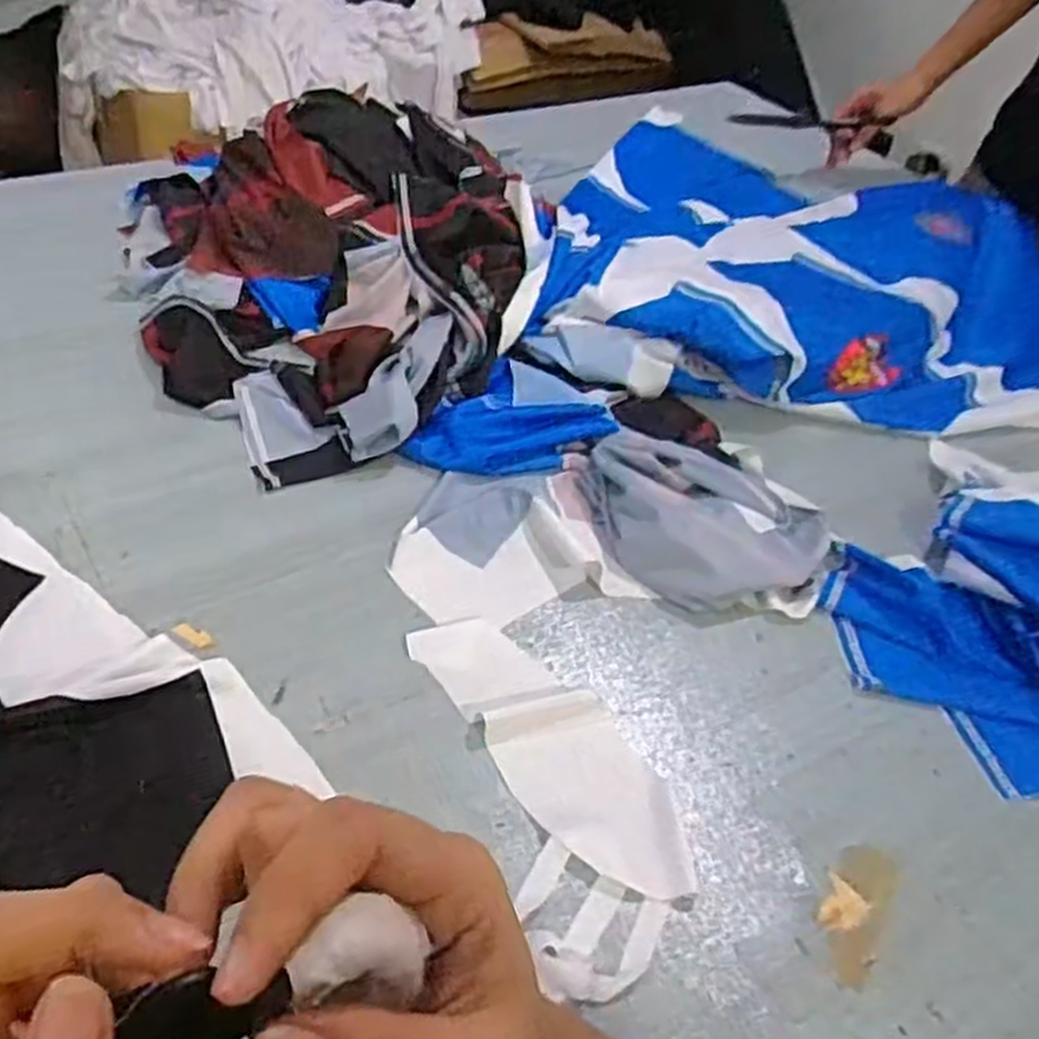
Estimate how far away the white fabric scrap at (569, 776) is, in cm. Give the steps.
Opposite edges: (455, 622), (674, 901)
Physical size ≈ 22.2 cm
Size in the image = √((674 - 455)² + (901 - 622)²) = 355 px
Focal length ≈ 910 px
Depth = focal length × physical size / size in the image = 910 × 22.2 / 355 = 56.9 cm
